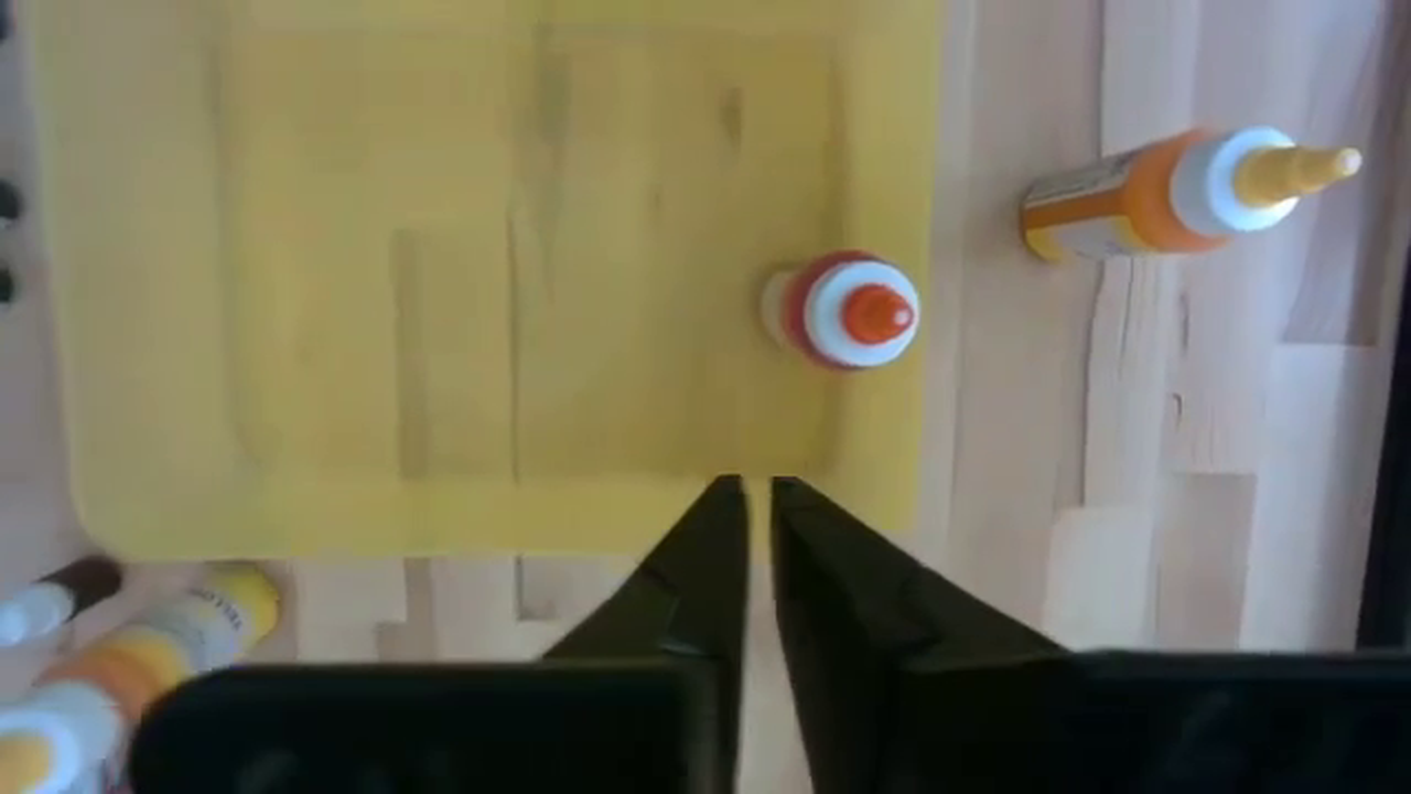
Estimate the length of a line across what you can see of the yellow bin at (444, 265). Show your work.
Actual span ≈ 33.3 cm
Opposite edges: (54, 279), (929, 279)
Apparent span = 929 - 54 = 875 px
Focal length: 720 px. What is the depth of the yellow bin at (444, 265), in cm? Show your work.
Distance = focal length · actual span / apparent span = 720 · 33.3 / 875 = 27.4 cm
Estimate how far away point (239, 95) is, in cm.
26.1
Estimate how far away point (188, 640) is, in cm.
23.5
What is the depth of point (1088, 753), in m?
0.04
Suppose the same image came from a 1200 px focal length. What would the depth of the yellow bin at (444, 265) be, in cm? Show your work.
Distance = focal length · actual span / apparent span = 1200 · 33.3 / 875 = 45.7 cm
